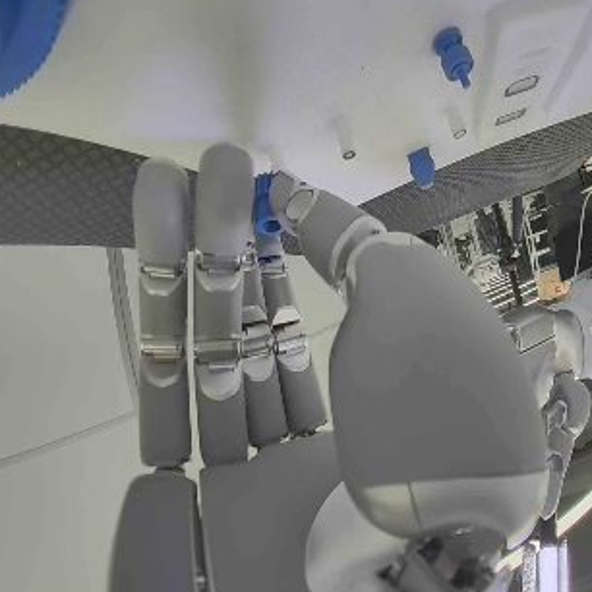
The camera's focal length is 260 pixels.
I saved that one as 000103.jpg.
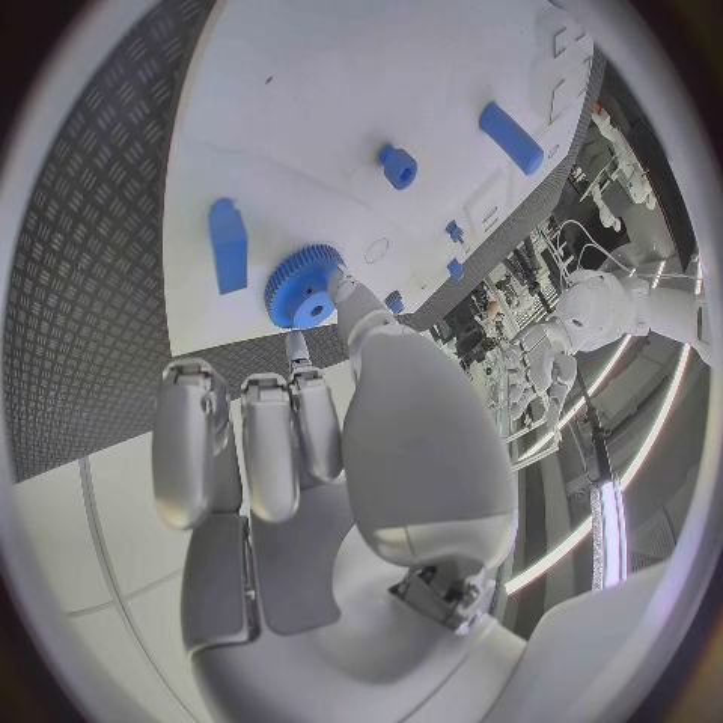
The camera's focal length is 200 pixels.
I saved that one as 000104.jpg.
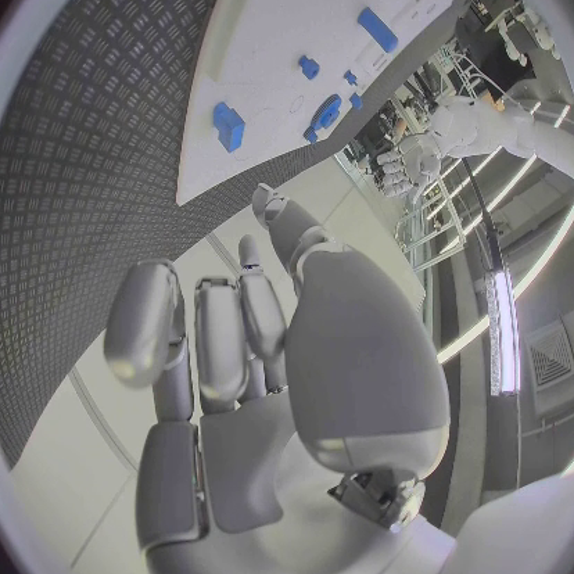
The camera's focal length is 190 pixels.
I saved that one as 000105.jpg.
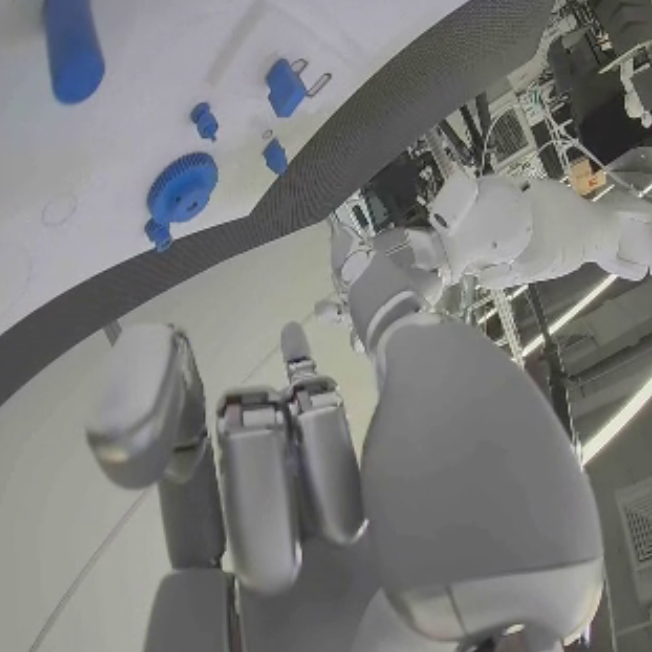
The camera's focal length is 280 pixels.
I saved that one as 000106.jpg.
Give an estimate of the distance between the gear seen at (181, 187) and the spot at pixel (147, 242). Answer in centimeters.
8.4

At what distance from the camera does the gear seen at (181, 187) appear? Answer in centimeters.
20.3

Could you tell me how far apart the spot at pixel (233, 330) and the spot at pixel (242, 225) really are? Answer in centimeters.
79.8

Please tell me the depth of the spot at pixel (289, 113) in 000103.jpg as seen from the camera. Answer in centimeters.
12.0

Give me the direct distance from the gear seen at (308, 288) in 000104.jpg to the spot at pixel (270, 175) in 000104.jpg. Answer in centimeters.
6.5

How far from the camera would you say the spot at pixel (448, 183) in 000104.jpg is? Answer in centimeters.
11.5

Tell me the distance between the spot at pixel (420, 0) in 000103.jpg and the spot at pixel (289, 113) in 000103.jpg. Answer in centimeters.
7.5

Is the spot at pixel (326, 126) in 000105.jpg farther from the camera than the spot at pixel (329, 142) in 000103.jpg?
Yes.

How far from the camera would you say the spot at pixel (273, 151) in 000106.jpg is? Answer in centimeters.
26.6

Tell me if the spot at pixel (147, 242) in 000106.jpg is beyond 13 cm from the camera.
Yes.

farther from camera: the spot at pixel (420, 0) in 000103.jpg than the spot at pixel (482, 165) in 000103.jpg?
No.

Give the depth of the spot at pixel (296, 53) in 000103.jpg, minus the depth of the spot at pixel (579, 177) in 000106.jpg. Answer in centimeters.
-249.9

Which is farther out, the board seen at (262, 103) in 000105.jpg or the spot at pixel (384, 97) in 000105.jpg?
spot at pixel (384, 97) in 000105.jpg

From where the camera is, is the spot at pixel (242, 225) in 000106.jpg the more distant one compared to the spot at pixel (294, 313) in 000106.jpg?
No.

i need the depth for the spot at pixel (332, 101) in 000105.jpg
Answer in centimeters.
22.8

